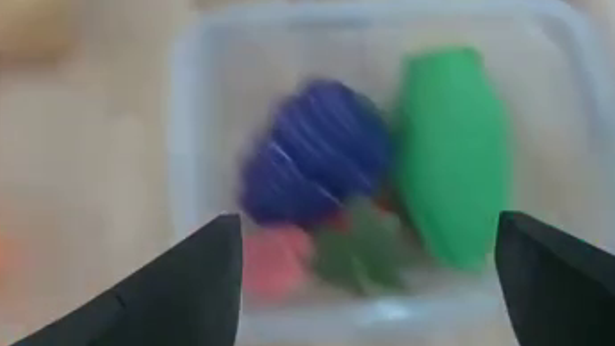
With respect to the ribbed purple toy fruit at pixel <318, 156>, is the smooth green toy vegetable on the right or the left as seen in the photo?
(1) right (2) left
1

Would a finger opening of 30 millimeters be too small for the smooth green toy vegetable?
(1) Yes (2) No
1

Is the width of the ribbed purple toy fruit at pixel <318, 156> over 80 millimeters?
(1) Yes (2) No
2

